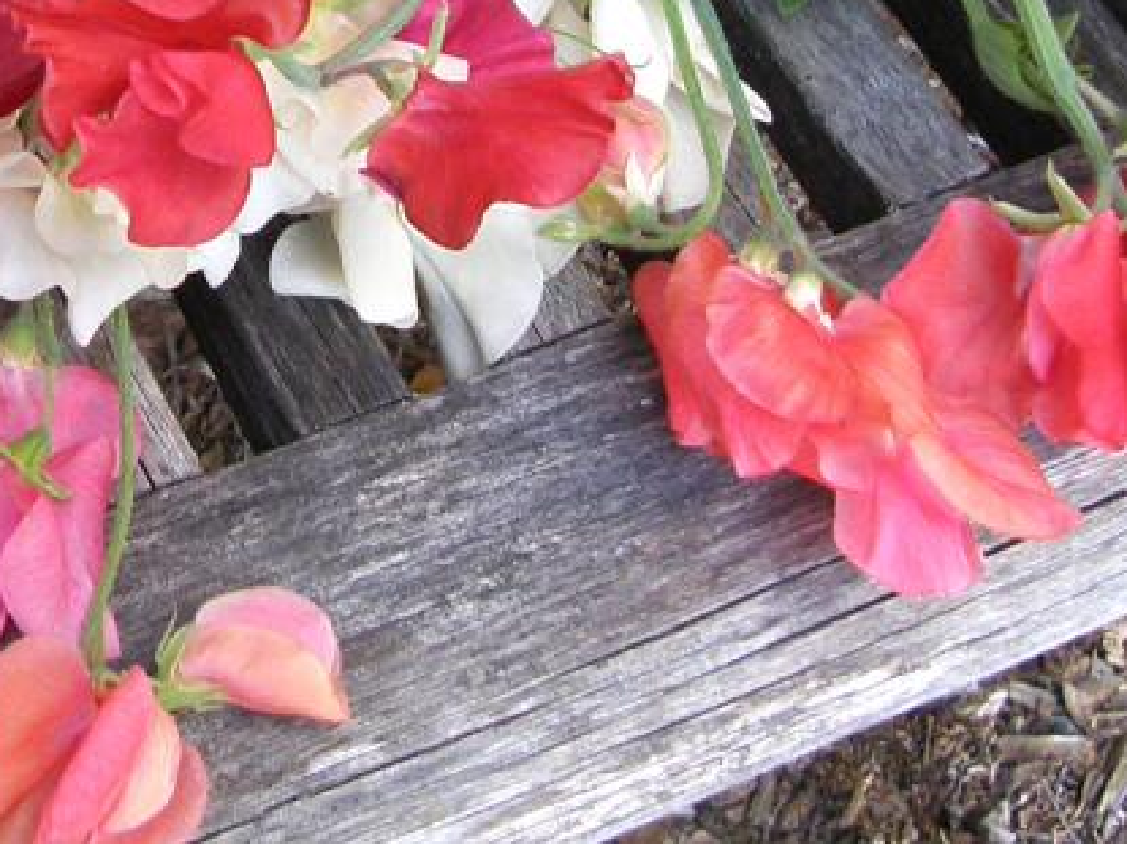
> Which one's nearer, point x=175, y=63 or point x=625, y=427? Reply in plain English.
Between point x=175, y=63 and point x=625, y=427, the one that comes first in depth is point x=175, y=63.
> Q: distance between point x=177, y=99 and the red sweet pea flower at x=837, y=416? Reply in plain English.
The distance of point x=177, y=99 from the red sweet pea flower at x=837, y=416 is about 5.0 in.
> What is the depth value of the red sweet pea flower at x=837, y=416? Reply in plain English.
The camera depth at the red sweet pea flower at x=837, y=416 is 20.7 in.
